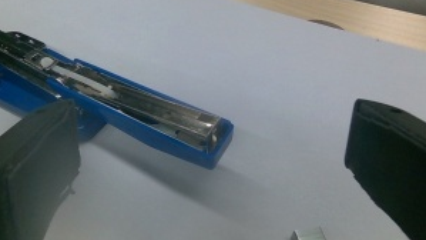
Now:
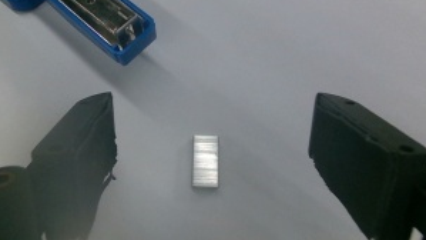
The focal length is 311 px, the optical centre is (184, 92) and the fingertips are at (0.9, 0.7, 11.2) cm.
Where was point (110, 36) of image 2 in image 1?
[197, 141]
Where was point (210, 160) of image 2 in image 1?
out of view
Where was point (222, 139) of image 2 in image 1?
[324, 229]
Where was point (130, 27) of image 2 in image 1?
[215, 130]
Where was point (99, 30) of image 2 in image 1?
[182, 138]
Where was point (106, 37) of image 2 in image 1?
[191, 143]
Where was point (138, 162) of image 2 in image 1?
out of view
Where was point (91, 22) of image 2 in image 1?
[174, 131]
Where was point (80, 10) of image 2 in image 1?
[159, 124]
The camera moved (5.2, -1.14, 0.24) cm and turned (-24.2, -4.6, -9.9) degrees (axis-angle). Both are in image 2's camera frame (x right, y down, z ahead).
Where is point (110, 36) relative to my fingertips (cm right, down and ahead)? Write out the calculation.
Same point in image 1: (197, 141)
Lens distortion: small
With the camera's turn undone = (197, 141) rotated by (24.2, 4.6, 9.9) degrees = (226, 12)
Parallax in x = 226 − 110 = 116 px
Pixels from centre = 226 − 184 = 42 px
Depth = (focal length × move right − pixels from centre × move ahead) ÷ parallax = (311 × 5.2 − 42 × 0.24) ÷ 116 = (1617.2 − 10.08) ÷ 116 = 1607.12 ÷ 116 = 13.9 cm
Right of the camera = (x − centre x) × depth ÷ focal length = (110 − 184) × 13.9 ÷ 311 = -3.3 cm
Down from the camera = (y − centre y) × depth ÷ focal length = (36 − 92) × 13.9 ÷ 311 = -2.5 cm
From the fingertips = (right, down, depth) − fingertips = (-3.3, -2.5, 13.9) − (0.9, 0.7, 11.2) = (-4.2, -3.2, 2.7) cm
Is that point where the fingertips would close? no
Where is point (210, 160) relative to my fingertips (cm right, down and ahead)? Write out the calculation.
Same point in image 1: out of view, so can't triangulate
Depth ≈ 14.8 cm
Right of the camera = (x − centre x) × depth ÷ focal length = (210 − 184) × 14.8 ÷ 311 = 1.2 cm
Down from the camera = (y − centre y) × depth ÷ focal length = (160 − 92) × 14.8 ÷ 311 = 3.2 cm
From the fingertips = (right, down, depth) − fingertips = (1.2, 3.2, 14.8) − (0.9, 0.7, 11.2) = (0.3, 2.5, 3.6) cm
Is that point where the fingertips would close? no
